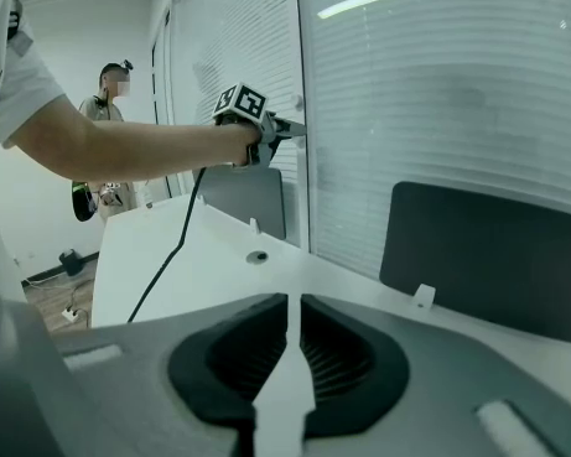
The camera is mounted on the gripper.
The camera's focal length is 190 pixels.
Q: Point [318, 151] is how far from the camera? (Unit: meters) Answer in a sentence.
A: Along the camera's viewing axis, point [318, 151] is 0.433 m out.
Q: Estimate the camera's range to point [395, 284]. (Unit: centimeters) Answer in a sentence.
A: The z-distance from the camera to point [395, 284] is 37.5 cm.
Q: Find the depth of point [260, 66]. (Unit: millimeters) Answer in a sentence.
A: In this image, the depth of point [260, 66] is roughly 442 mm.
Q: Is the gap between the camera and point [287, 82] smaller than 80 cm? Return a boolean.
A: true
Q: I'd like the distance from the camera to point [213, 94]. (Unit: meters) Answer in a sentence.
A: In this image, the depth of point [213, 94] is roughly 0.671 m.
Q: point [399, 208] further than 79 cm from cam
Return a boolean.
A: false
